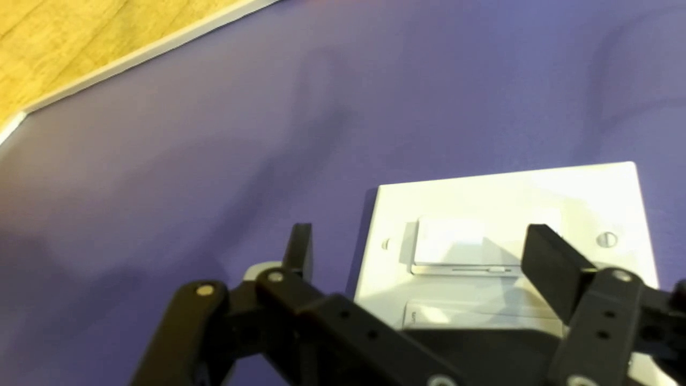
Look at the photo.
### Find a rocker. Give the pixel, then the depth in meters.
[477, 318], 0.162 meters

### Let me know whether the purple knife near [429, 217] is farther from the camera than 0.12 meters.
I can't answer that: there isn't a purple knife in the photo.

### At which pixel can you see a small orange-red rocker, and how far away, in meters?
No small orange-red rocker in view, so I can't say.

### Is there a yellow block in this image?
No.

